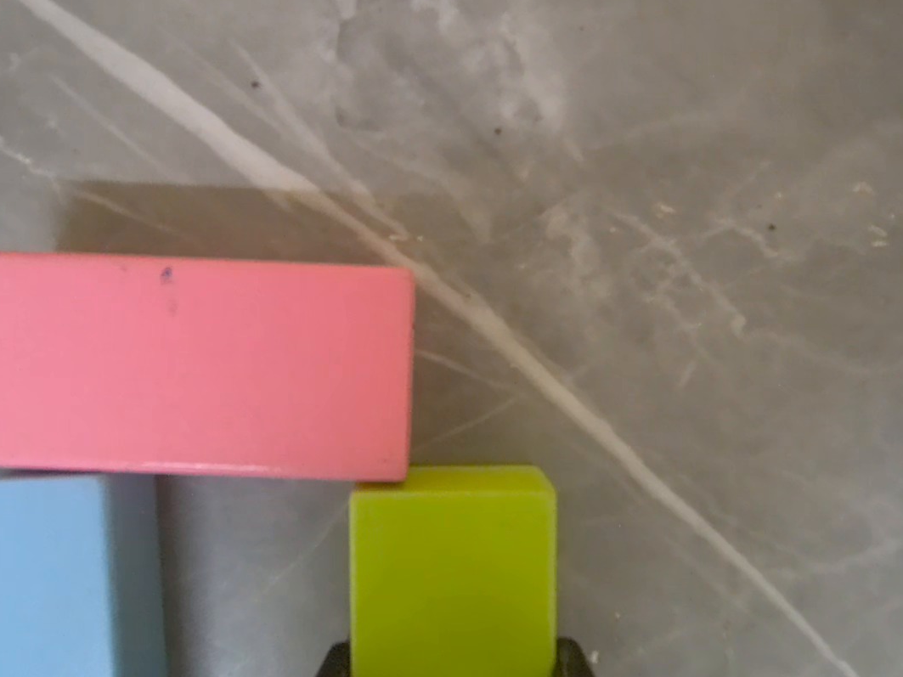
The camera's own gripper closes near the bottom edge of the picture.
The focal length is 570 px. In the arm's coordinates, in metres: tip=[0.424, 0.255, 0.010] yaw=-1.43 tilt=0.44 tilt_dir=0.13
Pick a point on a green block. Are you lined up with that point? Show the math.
Green block: pixel (450, 566)
Where the gripper would land: (444, 674)
Gap right in the picture ≈ 0.000 m
Gap up in the picture ≈ 0.023 m
Picture right, in the arm's axes = (cos(yaw), sin(yaw)) = (cos(-1.43), sin(-1.43)) = (0.140, -0.990)
Picture up, in the arm's axes = (-sin(yaw), cos(yaw)) = (0.990, 0.140)
Move = gap right × picture right + gap up × picture up = 0.000 × (0.140, -0.990) + 0.023 × (0.990, 0.140) = (0.023, 0.003) m
Goal = tip + move = (0.424, 0.255) + (0.023, 0.003) = (0.447, 0.258) m
Length of the move = √(0.023² + 0.003²) = 0.023 m
Lined up (within 0.02 m)? 0.023 ≥ 0.02, so no
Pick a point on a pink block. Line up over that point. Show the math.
Pink block: pixel (194, 363)
Where the gripper would land: (444, 674)
Gap right in the picture ≈ -0.035 m
Gap up in the picture ≈ 0.049 m
Picture right, in the arm's axes = (cos(yaw), sin(yaw)) = (cos(-1.43), sin(-1.43)) = (0.140, -0.990)
Picture up, in the arm's axes = (-sin(yaw), cos(yaw)) = (0.990, 0.140)
Move = gap right × picture right + gap up × picture up = -0.035 × (0.140, -0.990) + 0.049 × (0.990, 0.140) = (0.044, 0.042) m
Goal = tip + move = (0.424, 0.255) + (0.044, 0.042) = (0.468, 0.297) m
Length of the move = √(0.044² + 0.042²) = 0.061 m
Lined up to begin with (within 0.02 m)? 0.061 ≥ 0.02, so no
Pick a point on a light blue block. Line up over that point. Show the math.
Light blue block: pixel (31, 656)
Where the gripper would land: (444, 674)
Gap right in the picture ≈ -0.060 m
Gap up in the picture ≈ 0.010 m
Picture right, in the arm's axes = (cos(yaw), sin(yaw)) = (cos(-1.43), sin(-1.43)) = (0.140, -0.990)
Picture up, in the arm's axes = (-sin(yaw), cos(yaw)) = (0.990, 0.140)
Move = gap right × picture right + gap up × picture up = -0.060 × (0.140, -0.990) + 0.010 × (0.990, 0.140) = (0.001, 0.061) m
Goal = tip + move = (0.424, 0.255) + (0.001, 0.061) = (0.425, 0.316) m
Length of the move = √(0.001² + 0.061²) = 0.061 m
Lined up to begin with (within 0.02 m)? 0.061 ≥ 0.02, so no
